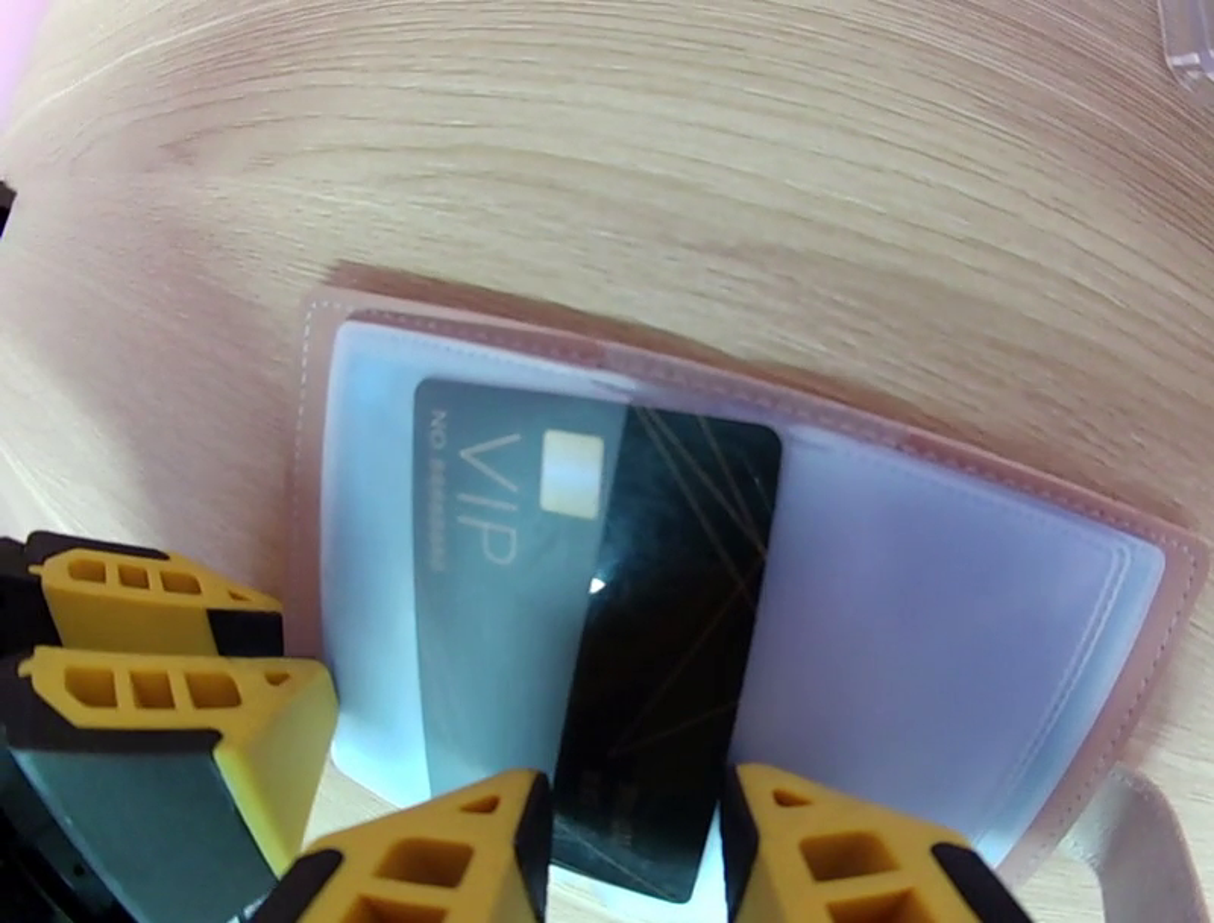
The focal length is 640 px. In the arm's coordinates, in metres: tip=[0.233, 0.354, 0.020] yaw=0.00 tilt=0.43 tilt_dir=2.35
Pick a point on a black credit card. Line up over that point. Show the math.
Black credit card: pixel (592, 536)
Going straight down, the gripper lands at: (646, 783)
Error right in the image: about -0.008 m
Error up in the image: about 0.040 m
Image right, in the arm's axes = (cos(yaw), sin(yaw)) = (cos(0.00), sin(0.00)) = (1.000, 0.000)
Image up, in the arm's axes = (-sin(yaw), cos(yaw)) = (0.000, 1.000)
Move = error right * image right + error up * image up = -0.008 * (1.000, 0.000) + 0.040 * (0.000, 1.000) = (-0.008, 0.040) m
New position = tip + move = (0.233, 0.354) + (-0.008, 0.040) = (0.225, 0.394) m
Length of the move = sqrt((-0.008)^2 + 0.040^2) = 0.041 m
Lined up to begin with (within 0.02 m)? 0.041 >= 0.02, so no
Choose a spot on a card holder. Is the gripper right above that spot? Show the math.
Card holder: pixel (967, 623)
Going straight down, the gripper lands at: (646, 783)
Error right in the image: about 0.045 m
Error up in the image: about 0.030 m
Image right, in the arm's axes = (cos(yaw), sin(yaw)) = (cos(0.00), sin(0.00)) = (1.000, 0.000)
Image up, in the arm's axes = (-sin(yaw), cos(yaw)) = (0.000, 1.000)
Move = error right * image right + error up * image up = 0.045 * (1.000, 0.000) + 0.030 * (0.000, 1.000) = (0.045, 0.030) m
New position = tip + move = (0.233, 0.354) + (0.045, 0.030) = (0.278, 0.384) m
Length of the move = sqrt(0.045^2 + 0.030^2) = 0.054 m
Lined up (within 0.02 m)? 0.054 >= 0.02, so no
